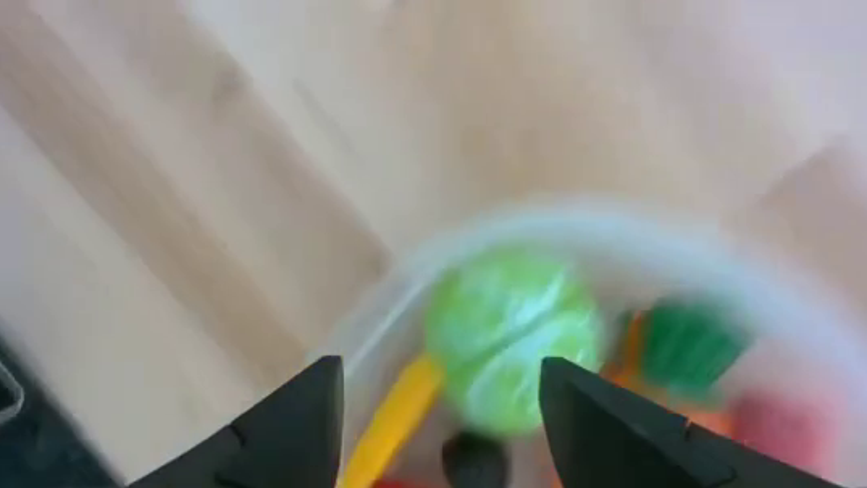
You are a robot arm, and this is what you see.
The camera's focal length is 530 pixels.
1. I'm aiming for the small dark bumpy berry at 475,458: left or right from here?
right
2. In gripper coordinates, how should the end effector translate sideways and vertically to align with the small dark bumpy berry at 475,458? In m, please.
right: 0.013m, down: 0.060m
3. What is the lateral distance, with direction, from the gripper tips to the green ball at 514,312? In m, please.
right: 0.019m
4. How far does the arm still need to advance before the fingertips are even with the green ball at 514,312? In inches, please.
roughly 1.5in
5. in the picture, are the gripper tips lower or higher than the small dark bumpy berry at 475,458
higher
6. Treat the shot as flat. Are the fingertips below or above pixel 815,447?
above
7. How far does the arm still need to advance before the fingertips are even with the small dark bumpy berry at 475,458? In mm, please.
roughly 52mm
